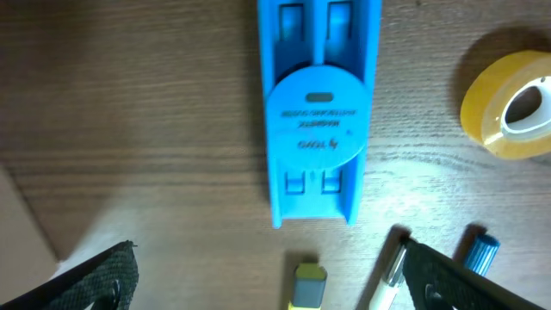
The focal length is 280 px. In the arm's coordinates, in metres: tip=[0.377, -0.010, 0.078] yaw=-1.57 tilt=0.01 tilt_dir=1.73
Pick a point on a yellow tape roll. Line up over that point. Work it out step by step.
Yellow tape roll: at (517, 140)
Where the gripper would land: (274, 169)
Error right in the image ≈ 0.130 m
Error up in the image ≈ 0.016 m
Image right, in the arm's axes = (cos(yaw), sin(yaw)) = (cos(-1.57), sin(-1.57)) = (0.001, -1.000)
Image up, in the arm's axes = (-sin(yaw), cos(yaw)) = (1.000, 0.001)
Move = error right * image right + error up * image up = 0.130 * (0.001, -1.000) + 0.016 * (1.000, 0.001) = (0.016, -0.130) m
Goal = tip + move = (0.377, -0.010) + (0.016, -0.130) = (0.393, -0.140) m
Length of the move = sqrt(0.016^2 + (-0.130)^2) = 0.131 m
Lined up before the move (within 0.02 m)? 0.131 >= 0.02, so no
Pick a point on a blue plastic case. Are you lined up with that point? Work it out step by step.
Blue plastic case: at (318, 33)
Where the gripper would land: (274, 169)
Error right in the image ≈ 0.019 m
Error up in the image ≈ 0.068 m
Image right, in the arm's axes = (cos(yaw), sin(yaw)) = (cos(-1.57), sin(-1.57)) = (0.001, -1.000)
Image up, in the arm's axes = (-sin(yaw), cos(yaw)) = (1.000, 0.001)
Move = error right * image right + error up * image up = 0.019 * (0.001, -1.000) + 0.068 * (1.000, 0.001) = (0.068, -0.019) m
Goal = tip + move = (0.377, -0.010) + (0.068, -0.019) = (0.445, -0.029) m
Length of the move = sqrt(0.068^2 + (-0.019)^2) = 0.071 m
Lined up (within 0.02 m)? 0.071 >= 0.02, so no
